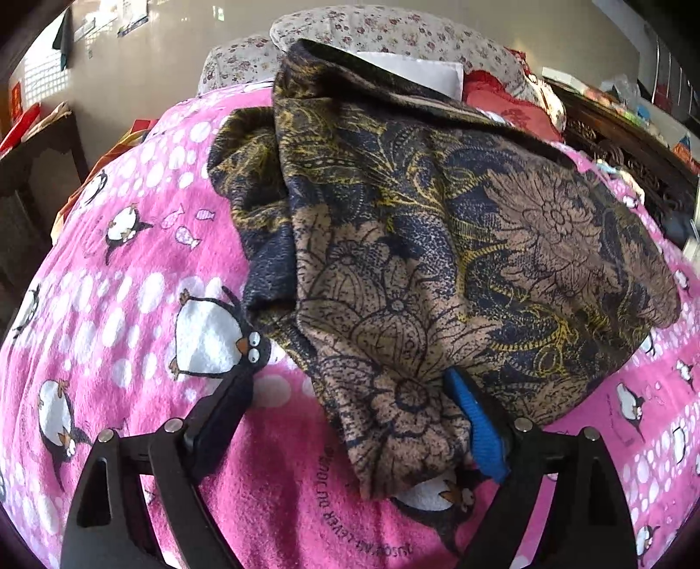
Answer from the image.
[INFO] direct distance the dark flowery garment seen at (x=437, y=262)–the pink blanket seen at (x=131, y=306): 6.4 in.
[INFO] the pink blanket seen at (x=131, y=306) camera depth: 4.4 in.
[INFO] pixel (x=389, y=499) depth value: 3.1 in.
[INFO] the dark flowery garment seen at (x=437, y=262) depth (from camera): 4.8 in.
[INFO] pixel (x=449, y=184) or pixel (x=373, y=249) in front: Pixel (x=373, y=249).
